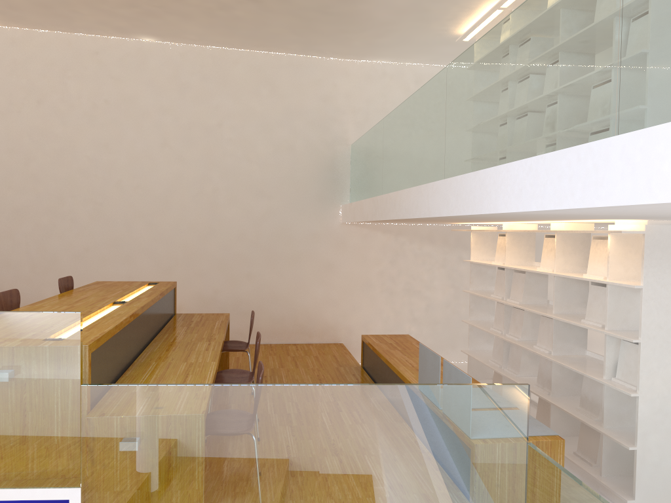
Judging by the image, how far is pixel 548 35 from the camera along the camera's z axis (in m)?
2.48

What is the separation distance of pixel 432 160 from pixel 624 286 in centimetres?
148

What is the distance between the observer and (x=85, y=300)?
164 inches

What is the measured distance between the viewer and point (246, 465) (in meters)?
2.58

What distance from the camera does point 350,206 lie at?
6.70 metres

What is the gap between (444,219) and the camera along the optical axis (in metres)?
4.19

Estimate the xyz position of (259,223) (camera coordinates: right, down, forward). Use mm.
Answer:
(-947, -349, 7274)

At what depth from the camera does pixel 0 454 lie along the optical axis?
2.51 metres

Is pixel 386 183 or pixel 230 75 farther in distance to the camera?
pixel 230 75

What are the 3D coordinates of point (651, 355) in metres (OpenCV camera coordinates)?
(1.92, 0.63, 3.52)

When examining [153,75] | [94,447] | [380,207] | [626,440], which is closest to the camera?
[94,447]

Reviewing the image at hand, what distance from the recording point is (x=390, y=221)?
5857 mm

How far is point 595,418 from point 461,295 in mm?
3726

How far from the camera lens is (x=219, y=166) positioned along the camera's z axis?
7174 millimetres

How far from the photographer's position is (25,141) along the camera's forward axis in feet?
22.4

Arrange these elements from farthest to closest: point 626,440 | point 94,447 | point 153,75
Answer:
point 153,75
point 626,440
point 94,447

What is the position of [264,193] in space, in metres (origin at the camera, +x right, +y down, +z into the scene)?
(-0.89, -0.73, 7.27)

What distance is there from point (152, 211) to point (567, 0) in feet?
18.8

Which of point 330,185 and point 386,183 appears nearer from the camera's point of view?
point 386,183

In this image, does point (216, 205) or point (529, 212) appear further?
point (216, 205)

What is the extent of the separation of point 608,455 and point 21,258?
6.43 metres

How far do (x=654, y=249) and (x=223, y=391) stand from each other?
8.75ft

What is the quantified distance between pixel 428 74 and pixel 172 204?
3645 mm
